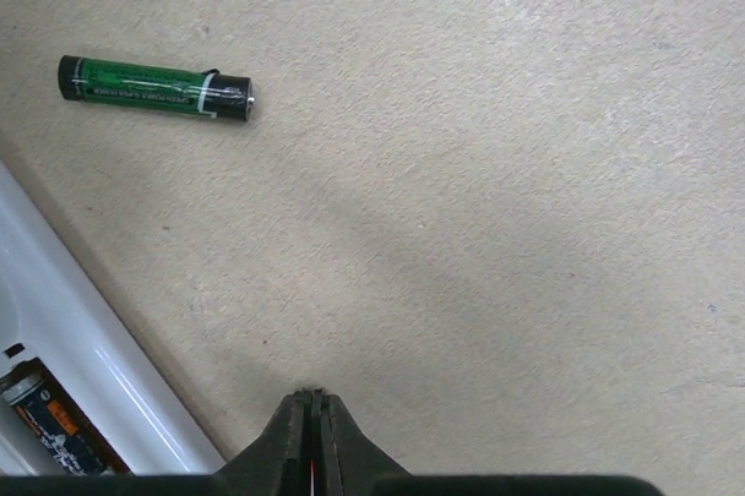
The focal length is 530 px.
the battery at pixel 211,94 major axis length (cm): 4.3
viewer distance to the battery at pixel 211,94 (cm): 11.9
